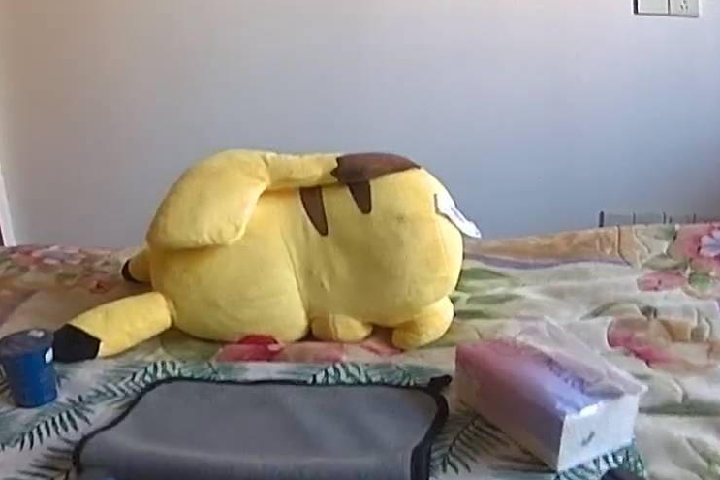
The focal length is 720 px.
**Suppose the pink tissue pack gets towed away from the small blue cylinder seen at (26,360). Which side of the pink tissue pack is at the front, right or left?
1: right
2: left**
1

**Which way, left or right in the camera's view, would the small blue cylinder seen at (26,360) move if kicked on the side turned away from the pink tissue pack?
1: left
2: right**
2

